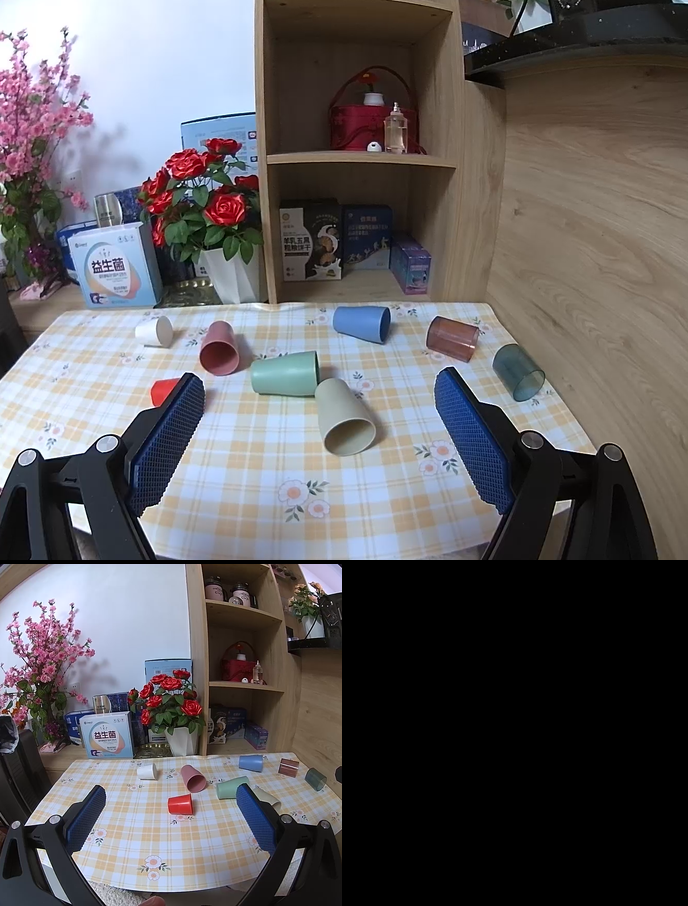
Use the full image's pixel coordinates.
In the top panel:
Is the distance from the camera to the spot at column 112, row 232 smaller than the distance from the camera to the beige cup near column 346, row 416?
no

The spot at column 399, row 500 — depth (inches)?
About 12.7 inches from the camera.

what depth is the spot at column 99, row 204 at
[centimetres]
It's about 75.3 centimetres away.

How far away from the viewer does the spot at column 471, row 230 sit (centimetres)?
Around 71.3 centimetres.

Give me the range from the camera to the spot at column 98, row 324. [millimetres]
644 millimetres, roughly.

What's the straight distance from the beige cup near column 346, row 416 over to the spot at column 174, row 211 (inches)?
My estimate is 19.7 inches.

